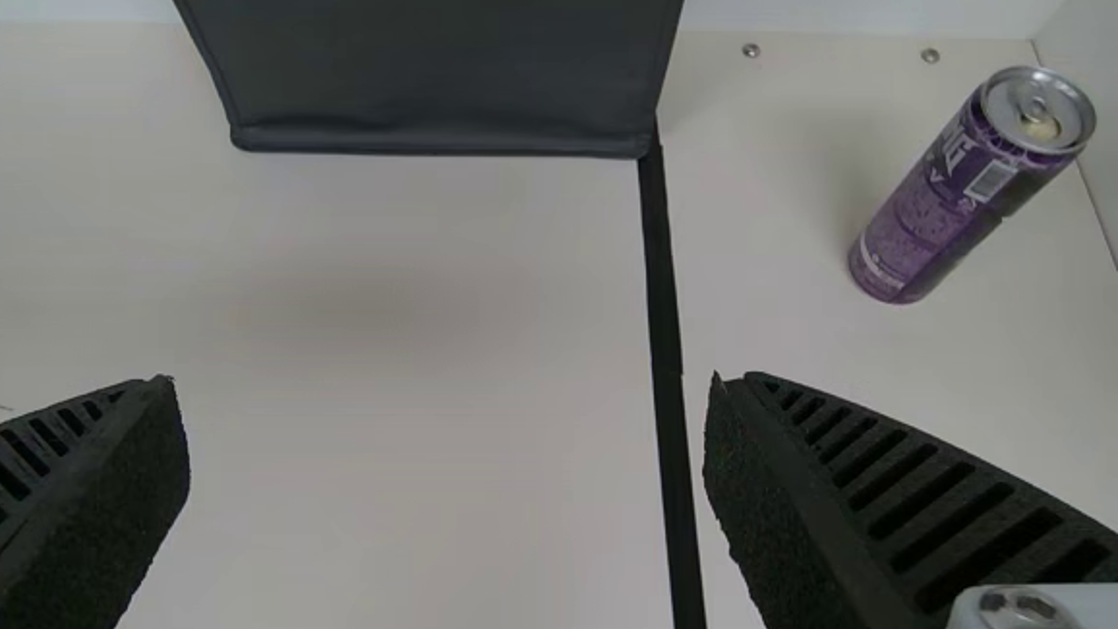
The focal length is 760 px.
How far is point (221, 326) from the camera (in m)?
0.481
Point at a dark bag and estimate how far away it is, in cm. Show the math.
Location: (368, 18)
Edge pixels: (186, 20), (676, 20)
Size in the image = 676 - 186 = 490 px
Physical size ≈ 29.0 cm
Distance = focal length × physical size / size in the image = 760 × 29.0 / 490 = 45.0 cm
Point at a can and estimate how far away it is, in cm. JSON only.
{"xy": [1022, 130], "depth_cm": 36.7}
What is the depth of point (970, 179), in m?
0.389
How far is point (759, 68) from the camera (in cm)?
58.2
